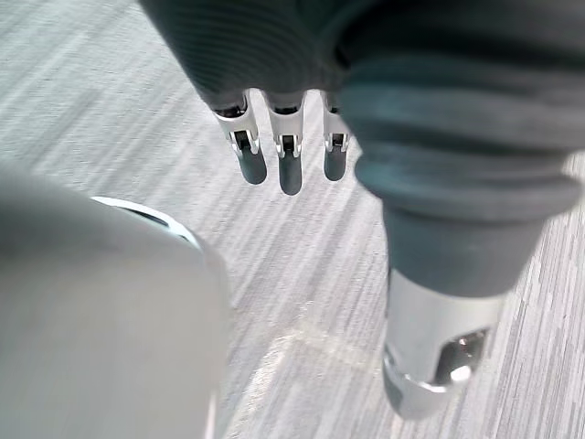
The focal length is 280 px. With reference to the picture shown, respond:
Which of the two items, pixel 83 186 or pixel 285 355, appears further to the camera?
pixel 285 355

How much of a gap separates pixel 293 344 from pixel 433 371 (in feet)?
1.758

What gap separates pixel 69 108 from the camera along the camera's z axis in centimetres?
44.2

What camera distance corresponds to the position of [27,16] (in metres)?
0.429

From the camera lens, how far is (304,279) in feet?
1.940

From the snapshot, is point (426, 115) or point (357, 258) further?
point (357, 258)

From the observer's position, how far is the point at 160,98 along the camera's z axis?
504mm

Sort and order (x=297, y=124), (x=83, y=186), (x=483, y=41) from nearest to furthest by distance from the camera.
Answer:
1. (x=483, y=41)
2. (x=297, y=124)
3. (x=83, y=186)

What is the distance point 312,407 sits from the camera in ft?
1.863

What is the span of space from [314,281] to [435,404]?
0.500 m

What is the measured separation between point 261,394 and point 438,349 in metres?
0.550

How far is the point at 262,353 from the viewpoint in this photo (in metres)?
0.535

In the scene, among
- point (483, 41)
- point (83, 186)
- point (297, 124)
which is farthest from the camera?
point (83, 186)

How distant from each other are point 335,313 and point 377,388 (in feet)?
0.689

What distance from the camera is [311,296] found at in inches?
23.38

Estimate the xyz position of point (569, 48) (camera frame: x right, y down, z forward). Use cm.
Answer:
(5.0, -3.3, 5.0)

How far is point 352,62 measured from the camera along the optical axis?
64 millimetres

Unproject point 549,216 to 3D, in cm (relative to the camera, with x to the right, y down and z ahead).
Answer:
(4.7, -0.2, 5.2)

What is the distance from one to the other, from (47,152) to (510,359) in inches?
51.10

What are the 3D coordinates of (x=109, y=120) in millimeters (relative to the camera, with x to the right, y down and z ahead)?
(-321, -178, 465)

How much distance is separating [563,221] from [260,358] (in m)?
1.403

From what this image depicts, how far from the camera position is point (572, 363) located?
3.625 feet
